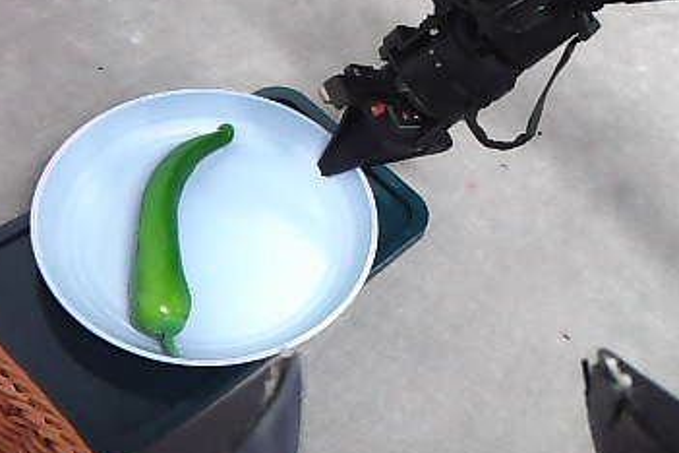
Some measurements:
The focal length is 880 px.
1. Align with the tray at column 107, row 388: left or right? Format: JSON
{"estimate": "left"}
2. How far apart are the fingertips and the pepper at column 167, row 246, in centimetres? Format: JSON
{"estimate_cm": 43.8}
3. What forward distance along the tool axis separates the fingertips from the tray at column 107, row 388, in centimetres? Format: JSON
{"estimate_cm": 31.0}
